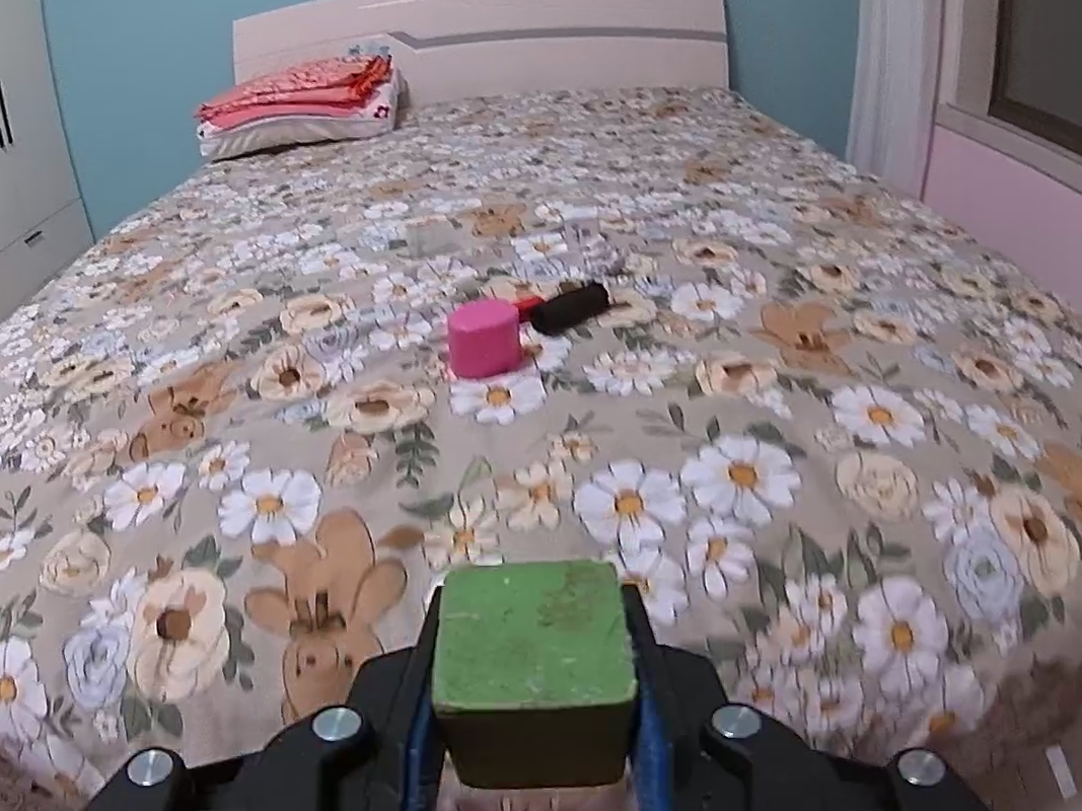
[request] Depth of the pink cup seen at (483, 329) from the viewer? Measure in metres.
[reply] 0.516 metres
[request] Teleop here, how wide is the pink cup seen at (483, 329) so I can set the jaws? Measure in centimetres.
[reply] 6.0 centimetres
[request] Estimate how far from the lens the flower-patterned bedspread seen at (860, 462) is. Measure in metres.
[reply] 0.410 metres
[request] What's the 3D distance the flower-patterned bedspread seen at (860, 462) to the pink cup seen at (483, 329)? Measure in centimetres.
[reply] 32.0 centimetres
